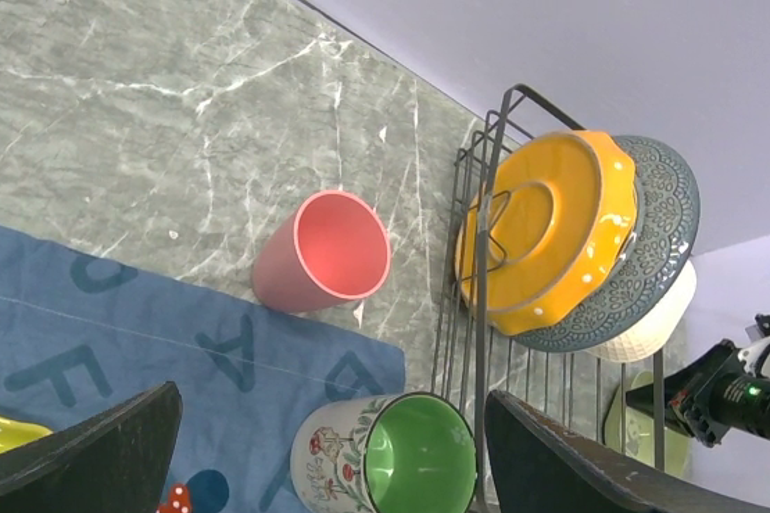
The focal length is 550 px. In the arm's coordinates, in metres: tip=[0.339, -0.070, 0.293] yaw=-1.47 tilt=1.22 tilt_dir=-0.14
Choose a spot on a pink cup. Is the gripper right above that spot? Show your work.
Pink cup: pixel (328, 255)
Going straight down, the gripper lands at: (120, 445)
Gap right in the picture: about 0.129 m
Gap up in the picture: about 0.153 m
Picture right, in the arm's axes = (cos(yaw), sin(yaw)) = (cos(-1.47), sin(-1.47)) = (0.101, -0.995)
Picture up, in the arm's axes = (-sin(yaw), cos(yaw)) = (0.995, 0.101)
Move = gap right * picture right + gap up * picture up = 0.129 * (0.101, -0.995) + 0.153 * (0.995, 0.101) = (0.165, -0.113) m
Goal = tip + move = (0.339, -0.070) + (0.165, -0.113) = (0.504, -0.183) m
Length of the move = sqrt(0.165^2 + (-0.113)^2) = 0.200 m
Lined up (within 0.02 m)? 0.200 >= 0.02, so no
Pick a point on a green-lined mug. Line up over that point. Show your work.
Green-lined mug: pixel (383, 463)
Going straight down, the gripper lands at: (120, 445)
Gap right in the picture: about 0.211 m
Gap up in the picture: about -0.005 m
Picture right, in the arm's axes = (cos(yaw), sin(yaw)) = (cos(-1.47), sin(-1.47)) = (0.101, -0.995)
Picture up, in the arm's axes = (-sin(yaw), cos(yaw)) = (0.995, 0.101)
Move = gap right * picture right + gap up * picture up = 0.211 * (0.101, -0.995) + (-0.005) * (0.995, 0.101) = (0.016, -0.210) m
Goal = tip + move = (0.339, -0.070) + (0.016, -0.210) = (0.355, -0.280) m
Length of the move = sqrt(0.016^2 + (-0.210)^2) = 0.211 m
Lined up to begin with (within 0.02 m)? 0.211 >= 0.02, so no
